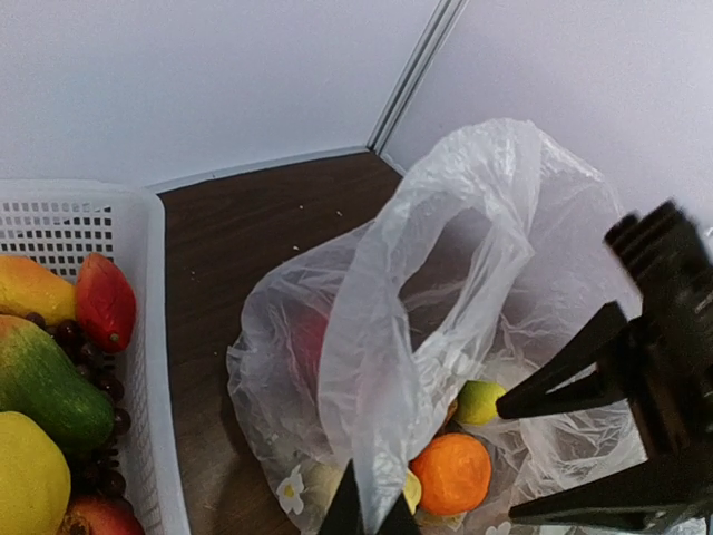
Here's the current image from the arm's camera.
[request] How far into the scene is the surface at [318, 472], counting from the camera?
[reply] About 27.2 centimeters.
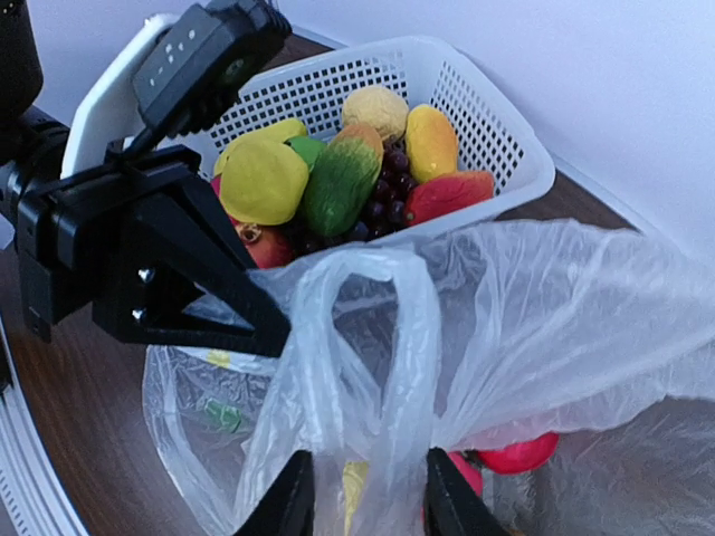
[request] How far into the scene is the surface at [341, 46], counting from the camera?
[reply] About 58.3 centimeters.
